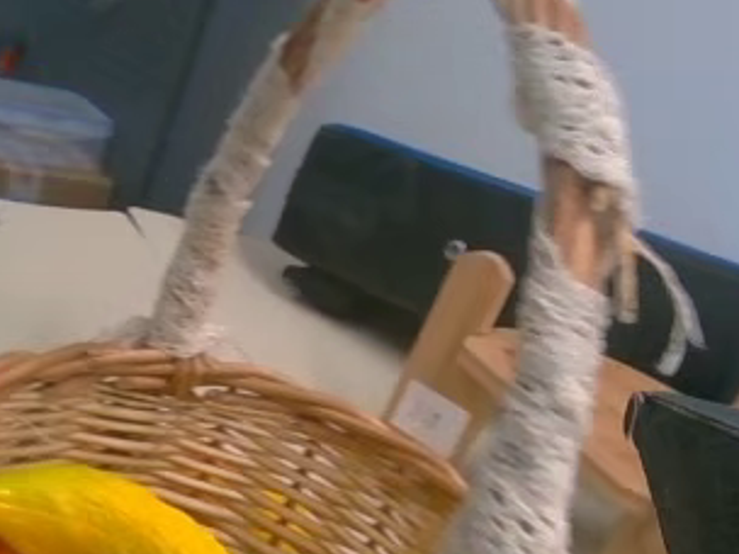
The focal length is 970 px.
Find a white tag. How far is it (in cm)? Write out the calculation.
Position in the image: (424, 414)
Edge pixels: (398, 398), (460, 437)
Apparent span = sqrt((460 - 398)**2 + (437 - 398)**2) = 73 px
Actual span ~ 4.1 cm
Distance = focal length * actual span / apparent span = 970 * 4.1 / 73 = 54.5 cm
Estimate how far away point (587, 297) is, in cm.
16.0
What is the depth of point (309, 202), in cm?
72.2
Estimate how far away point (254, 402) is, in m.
0.34
